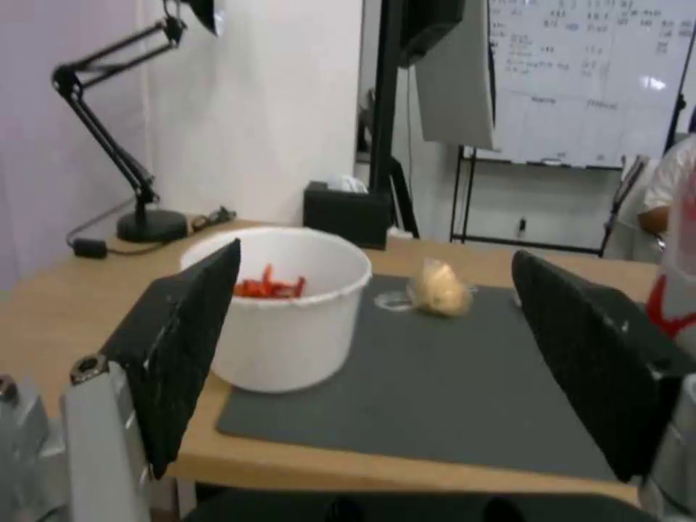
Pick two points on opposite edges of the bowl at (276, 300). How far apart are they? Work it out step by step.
Physical span ≈ 21.8 cm
Edge pixels: (276, 228), (276, 391)
Apparent span = 391 − 228 = 163 px
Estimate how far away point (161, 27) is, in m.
0.712
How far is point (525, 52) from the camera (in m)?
2.705
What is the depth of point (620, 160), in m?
2.872
